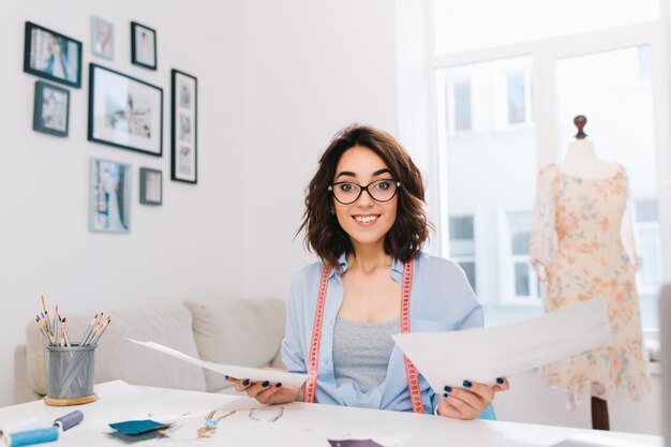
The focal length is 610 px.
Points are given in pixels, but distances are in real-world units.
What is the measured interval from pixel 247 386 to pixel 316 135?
245 cm

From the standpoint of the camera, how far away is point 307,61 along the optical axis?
355 cm

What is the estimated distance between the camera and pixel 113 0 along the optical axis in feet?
9.02

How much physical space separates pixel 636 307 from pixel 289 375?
1.98 meters

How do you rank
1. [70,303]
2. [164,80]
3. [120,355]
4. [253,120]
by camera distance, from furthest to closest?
1. [253,120]
2. [164,80]
3. [70,303]
4. [120,355]

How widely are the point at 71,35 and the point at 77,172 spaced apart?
56cm

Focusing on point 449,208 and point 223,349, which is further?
point 449,208

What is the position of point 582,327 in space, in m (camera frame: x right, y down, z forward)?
(0.37, 0.15, 0.91)

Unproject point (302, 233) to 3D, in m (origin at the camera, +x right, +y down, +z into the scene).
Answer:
(-0.19, 0.06, 3.52)

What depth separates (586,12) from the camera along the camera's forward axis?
3.37 m

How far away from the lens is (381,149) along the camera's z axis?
60.1 inches

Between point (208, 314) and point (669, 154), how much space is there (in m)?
2.38

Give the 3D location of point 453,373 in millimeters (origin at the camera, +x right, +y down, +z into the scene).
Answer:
(199, 253, 1028)

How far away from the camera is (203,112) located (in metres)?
3.35

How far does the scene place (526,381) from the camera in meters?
3.14

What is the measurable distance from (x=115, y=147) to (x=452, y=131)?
2.16m

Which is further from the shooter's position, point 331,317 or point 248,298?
point 248,298

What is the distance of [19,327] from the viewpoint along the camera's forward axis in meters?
2.27

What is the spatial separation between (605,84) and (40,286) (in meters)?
3.00

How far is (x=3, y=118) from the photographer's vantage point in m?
2.24

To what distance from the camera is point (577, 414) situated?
3.04 meters

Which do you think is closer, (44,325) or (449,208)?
(44,325)

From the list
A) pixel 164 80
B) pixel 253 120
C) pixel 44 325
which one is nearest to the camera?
pixel 44 325
